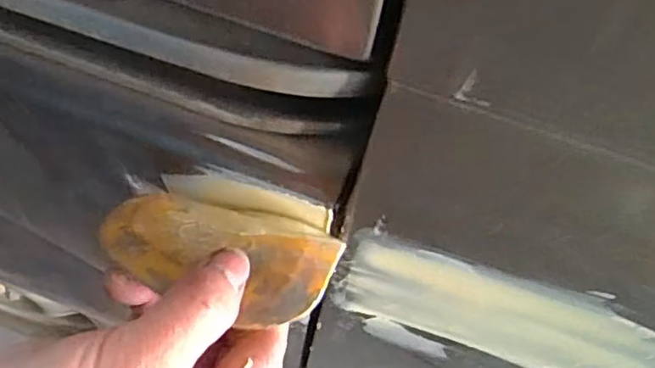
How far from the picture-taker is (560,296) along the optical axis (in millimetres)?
261

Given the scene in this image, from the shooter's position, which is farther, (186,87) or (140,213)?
(140,213)

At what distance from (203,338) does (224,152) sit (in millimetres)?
83

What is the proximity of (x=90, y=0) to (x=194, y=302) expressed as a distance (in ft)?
0.367

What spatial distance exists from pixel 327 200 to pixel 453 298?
0.083 meters

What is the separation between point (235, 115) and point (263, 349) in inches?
3.58

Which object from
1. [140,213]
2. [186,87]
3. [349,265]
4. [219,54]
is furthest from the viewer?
[349,265]

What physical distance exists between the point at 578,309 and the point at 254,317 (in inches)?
5.49

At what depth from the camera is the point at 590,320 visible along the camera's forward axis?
0.271 meters

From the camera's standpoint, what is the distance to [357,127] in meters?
0.245

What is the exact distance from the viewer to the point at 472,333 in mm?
326

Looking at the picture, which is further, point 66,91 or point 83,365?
point 66,91

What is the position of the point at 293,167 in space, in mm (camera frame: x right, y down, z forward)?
(-14, -7, 257)

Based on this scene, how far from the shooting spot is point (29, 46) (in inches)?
9.86

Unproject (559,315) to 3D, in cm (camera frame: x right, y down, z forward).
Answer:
(10.4, 5.9, 27.8)

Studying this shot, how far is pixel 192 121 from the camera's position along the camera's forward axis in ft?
0.838

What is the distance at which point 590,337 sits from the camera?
28.7cm

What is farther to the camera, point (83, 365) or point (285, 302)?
point (285, 302)

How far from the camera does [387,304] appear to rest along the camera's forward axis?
32.8cm

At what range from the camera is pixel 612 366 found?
0.302 m

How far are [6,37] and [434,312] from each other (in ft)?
0.764

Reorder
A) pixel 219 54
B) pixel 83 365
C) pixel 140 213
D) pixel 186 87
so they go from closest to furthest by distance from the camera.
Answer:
pixel 83 365
pixel 219 54
pixel 186 87
pixel 140 213

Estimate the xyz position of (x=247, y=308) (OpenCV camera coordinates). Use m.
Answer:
(-0.030, 0.046, 0.232)
